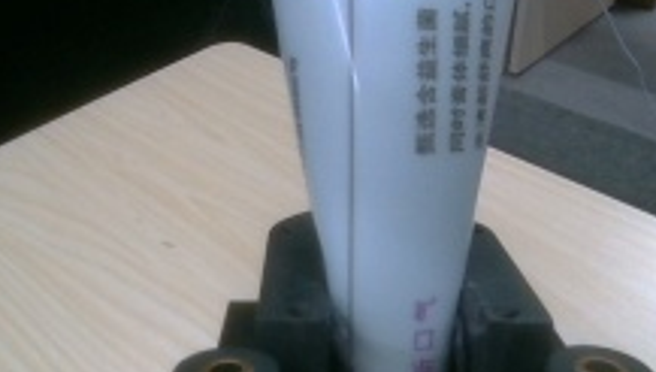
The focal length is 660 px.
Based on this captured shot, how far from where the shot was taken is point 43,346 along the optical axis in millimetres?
337

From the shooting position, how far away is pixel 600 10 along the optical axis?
6.280ft

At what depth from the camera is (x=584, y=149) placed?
1.485 metres

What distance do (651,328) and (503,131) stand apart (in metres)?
1.263

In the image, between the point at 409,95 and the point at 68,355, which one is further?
the point at 68,355

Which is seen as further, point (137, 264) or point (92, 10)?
point (92, 10)

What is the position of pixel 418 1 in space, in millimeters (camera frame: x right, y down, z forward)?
(9, -19, 68)

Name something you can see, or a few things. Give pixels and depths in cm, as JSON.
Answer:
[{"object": "tube", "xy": [385, 161], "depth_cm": 7.2}]

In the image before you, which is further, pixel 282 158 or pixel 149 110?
pixel 149 110

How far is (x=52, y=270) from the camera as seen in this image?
0.381 meters

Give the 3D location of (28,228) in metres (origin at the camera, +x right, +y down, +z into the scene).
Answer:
(-0.190, 0.027, 0.411)

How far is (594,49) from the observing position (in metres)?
1.821

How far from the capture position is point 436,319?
0.259 ft

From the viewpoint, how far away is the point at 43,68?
67.4 cm

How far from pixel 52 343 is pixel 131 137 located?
0.615 feet

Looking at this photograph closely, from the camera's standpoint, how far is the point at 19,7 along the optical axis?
0.636 m

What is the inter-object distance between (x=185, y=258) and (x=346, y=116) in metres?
0.328

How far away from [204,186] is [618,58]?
1626 mm
